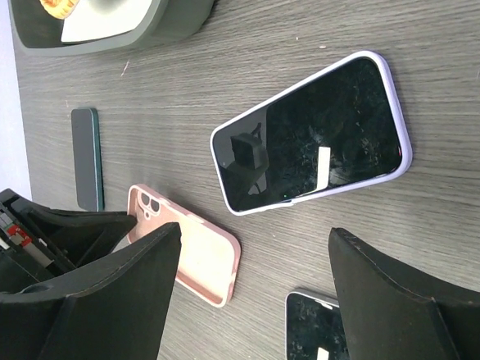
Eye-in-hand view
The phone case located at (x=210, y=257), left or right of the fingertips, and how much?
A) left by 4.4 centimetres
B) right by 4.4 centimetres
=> A
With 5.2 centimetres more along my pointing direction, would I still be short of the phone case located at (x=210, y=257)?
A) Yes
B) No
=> A
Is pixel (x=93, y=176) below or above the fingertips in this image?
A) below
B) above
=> B
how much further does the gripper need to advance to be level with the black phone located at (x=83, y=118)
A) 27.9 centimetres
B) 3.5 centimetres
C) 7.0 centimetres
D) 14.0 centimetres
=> A
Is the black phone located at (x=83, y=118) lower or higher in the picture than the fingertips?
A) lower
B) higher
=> B
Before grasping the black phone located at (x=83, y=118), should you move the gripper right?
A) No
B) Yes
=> A
